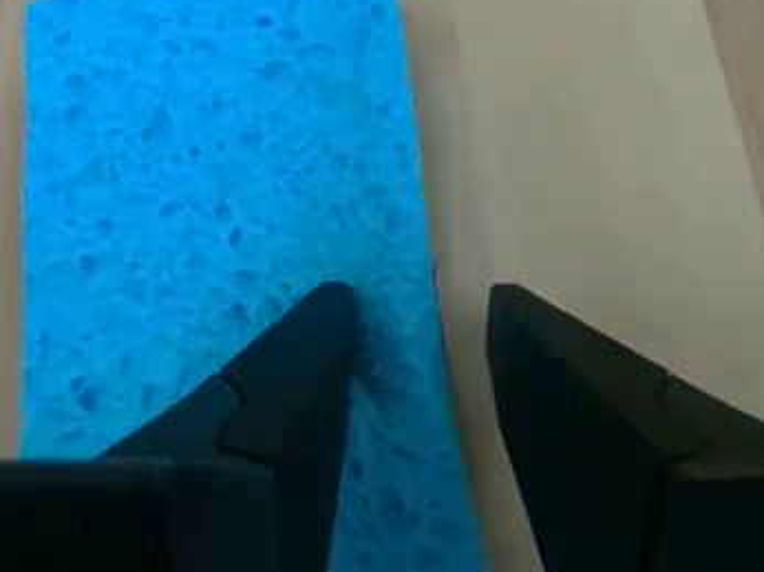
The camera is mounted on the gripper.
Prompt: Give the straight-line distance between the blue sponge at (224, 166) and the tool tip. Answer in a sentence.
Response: That's about 3.8cm.

